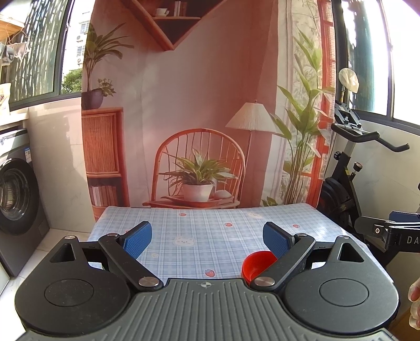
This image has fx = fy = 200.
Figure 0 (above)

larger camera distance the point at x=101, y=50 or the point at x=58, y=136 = the point at x=58, y=136
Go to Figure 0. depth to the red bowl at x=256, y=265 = 18.0 inches
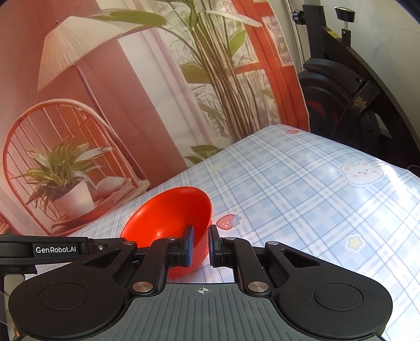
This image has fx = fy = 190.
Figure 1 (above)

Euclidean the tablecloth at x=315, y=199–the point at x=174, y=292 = 7.9 inches
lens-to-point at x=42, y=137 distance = 14.6 inches
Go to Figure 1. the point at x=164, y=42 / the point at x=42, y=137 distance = 14.8 inches
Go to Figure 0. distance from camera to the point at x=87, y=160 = 30.8 inches
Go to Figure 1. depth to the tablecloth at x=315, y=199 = 7.8 inches
